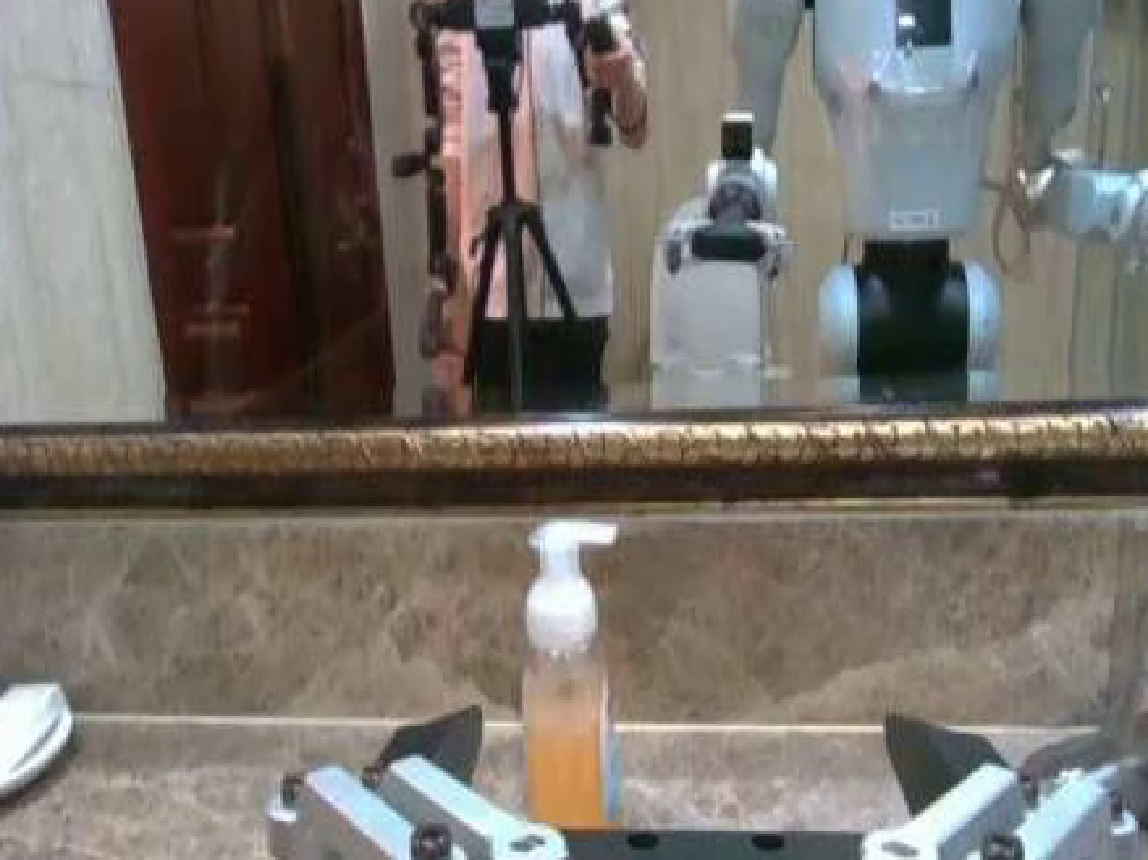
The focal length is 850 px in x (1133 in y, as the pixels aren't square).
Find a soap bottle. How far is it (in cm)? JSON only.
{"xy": [570, 751], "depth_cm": 48.1}
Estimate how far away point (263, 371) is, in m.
1.97
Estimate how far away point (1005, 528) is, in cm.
56.0
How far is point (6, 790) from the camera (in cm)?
56.7
